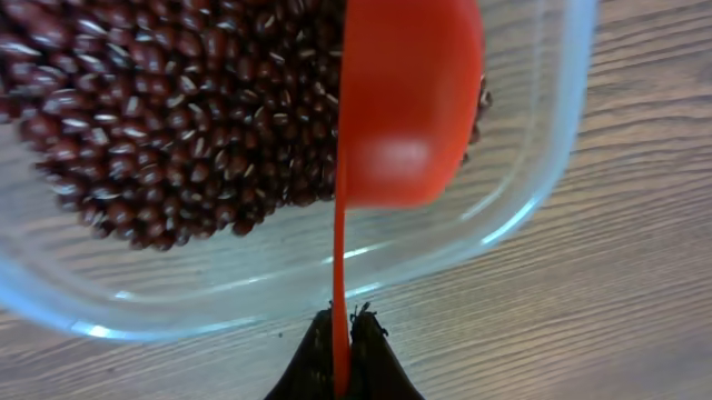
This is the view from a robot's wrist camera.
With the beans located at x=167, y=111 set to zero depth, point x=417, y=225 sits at 9 cm.
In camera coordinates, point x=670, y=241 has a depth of 24 cm.
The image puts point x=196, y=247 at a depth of 18 cm.
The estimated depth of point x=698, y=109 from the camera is 19 cm.
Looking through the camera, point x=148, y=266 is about 18 cm away.
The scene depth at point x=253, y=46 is 11 cm.
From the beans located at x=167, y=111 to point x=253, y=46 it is 3 cm.
